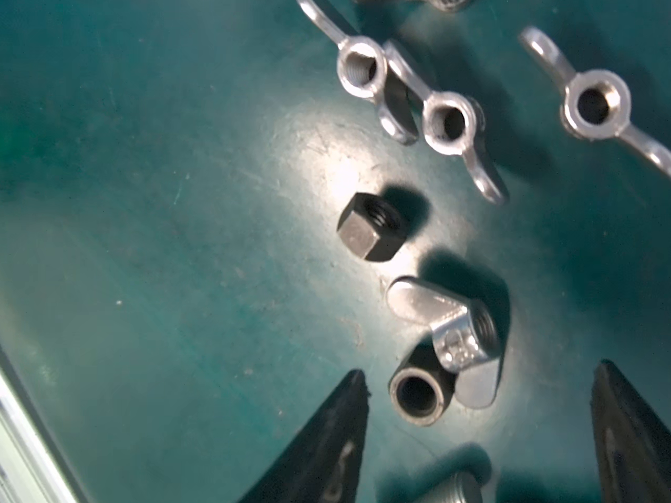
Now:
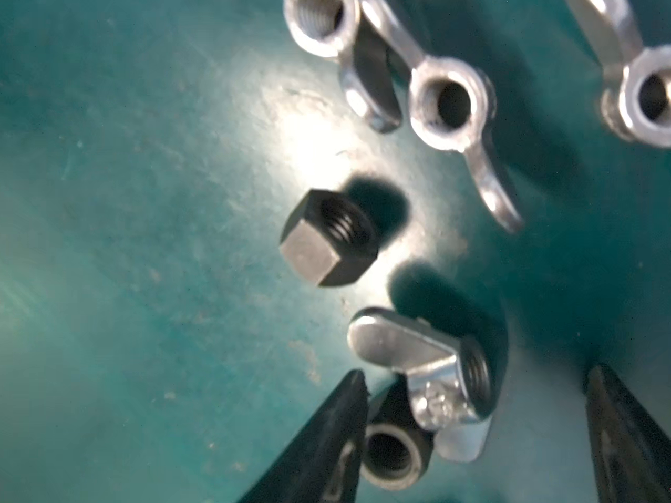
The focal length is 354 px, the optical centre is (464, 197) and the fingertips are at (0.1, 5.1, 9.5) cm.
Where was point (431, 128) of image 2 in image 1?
[438, 140]
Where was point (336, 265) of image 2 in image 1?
[377, 242]
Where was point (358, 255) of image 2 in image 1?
[392, 236]
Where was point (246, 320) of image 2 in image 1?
[308, 303]
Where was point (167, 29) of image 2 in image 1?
[252, 89]
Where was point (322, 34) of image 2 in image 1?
[362, 83]
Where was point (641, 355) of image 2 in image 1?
[611, 306]
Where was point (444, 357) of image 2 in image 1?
[459, 310]
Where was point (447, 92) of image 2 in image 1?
[450, 115]
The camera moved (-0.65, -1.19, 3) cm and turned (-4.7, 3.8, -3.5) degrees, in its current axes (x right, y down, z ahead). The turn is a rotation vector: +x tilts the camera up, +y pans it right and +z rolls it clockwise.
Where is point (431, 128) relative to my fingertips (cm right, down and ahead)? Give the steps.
Same point in image 1: (438, 140)
Lens distortion: small
Without the rotation = (438, 140) rotated by (4.7, -3.8, 3.5) degrees = (418, 107)
Shift in y = 107 - 128 = -21 px
Pixels from centre = 107 - 197 = -90 px
Depth = (focal length * move down - pixels from centre * move ahead) / shift = (354 * (-1.19) - (-90) * 3) / (-21) = (-421.26 - (-270)) / (-21) = -151.26 / (-21) = 7.2 cm
Right of the camera = (x - centre x) * depth / focal length = (431 - 464) * 7.2 / 354 = -0.7 cm
Down from the camera = (y - centre y) * depth / focal length = (128 - 197) * 7.2 / 354 = -1.4 cm
Offset = (right, down, depth) - fingertips = (-0.7, -1.4, 7.2) - (0.1, 5.1, 9.5) = (-0.8, -6.5, -2.3) cm
Between the fingers? no
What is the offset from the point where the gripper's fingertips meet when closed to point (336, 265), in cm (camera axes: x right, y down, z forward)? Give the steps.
Same point in image 1: (377, 242)
Lens distortion: small
Without the rotation = (377, 242) rotated by (4.7, -3.8, 3.5) degrees = (351, 207)
Shift in y = 207 - 265 = -58 px
Pixels from centre = 207 - 197 = 10 px
Depth = (focal length * move down - pixels from centre * move ahead) / shift = (354 * (-1.19) - 10 * 3) / (-58) = (-421.26 - 30) / (-58) = -451.26 / (-58) = 7.8 cm
Right of the camera = (x - centre x) * depth / focal length = (336 - 464) * 7.8 / 354 = -2.8 cm
Down from the camera = (y - centre y) * depth / focal length = (265 - 197) * 7.8 / 354 = 1.5 cm
Offset = (right, down, depth) - fingertips = (-2.8, 1.5, 7.8) - (0.1, 5.1, 9.5) = (-2.9, -3.6, -1.7) cm
Between the fingers? no
